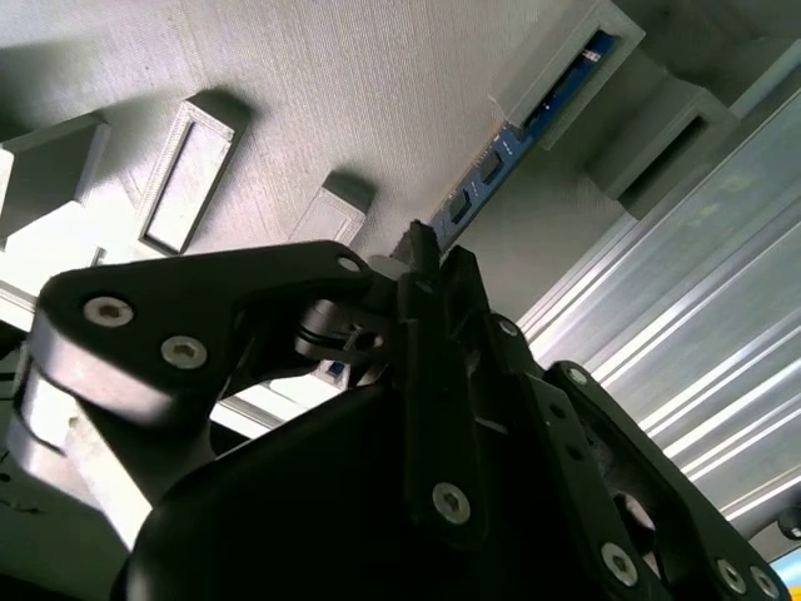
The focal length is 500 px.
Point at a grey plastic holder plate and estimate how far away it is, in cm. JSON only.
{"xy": [209, 124], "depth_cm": 14.8}
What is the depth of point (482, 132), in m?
0.16
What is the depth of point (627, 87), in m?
0.15
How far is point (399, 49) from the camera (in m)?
0.14
